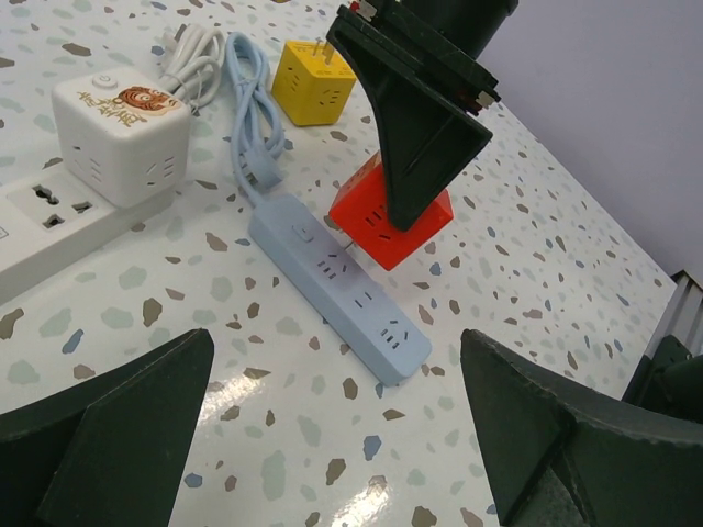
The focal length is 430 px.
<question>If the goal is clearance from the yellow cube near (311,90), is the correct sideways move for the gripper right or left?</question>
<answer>right</answer>
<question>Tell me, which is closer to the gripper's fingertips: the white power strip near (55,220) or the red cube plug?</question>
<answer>red cube plug</answer>
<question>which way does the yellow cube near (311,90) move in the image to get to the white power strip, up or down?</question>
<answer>down</answer>
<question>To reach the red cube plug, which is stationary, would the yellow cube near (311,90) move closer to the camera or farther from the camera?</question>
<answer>closer</answer>
